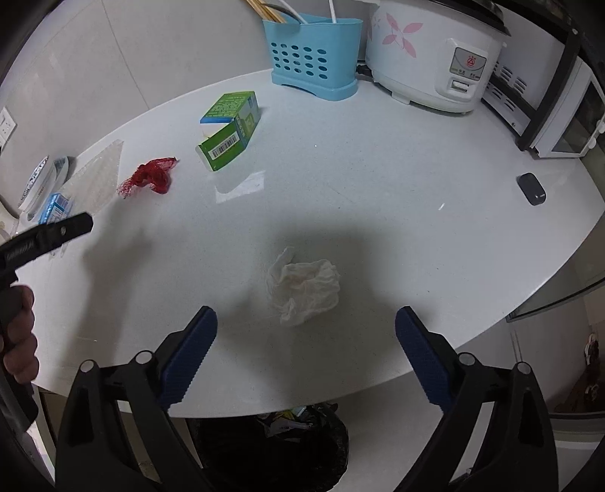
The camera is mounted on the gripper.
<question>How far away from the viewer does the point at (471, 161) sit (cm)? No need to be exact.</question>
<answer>Estimated at 25 centimeters.</answer>
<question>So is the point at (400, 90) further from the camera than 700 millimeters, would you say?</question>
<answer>No.</answer>
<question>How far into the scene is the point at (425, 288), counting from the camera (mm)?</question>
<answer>The depth is 189 millimeters.</answer>
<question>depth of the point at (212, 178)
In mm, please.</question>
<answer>I'd say 252 millimeters.</answer>
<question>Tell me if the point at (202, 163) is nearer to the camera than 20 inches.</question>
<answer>Yes.</answer>
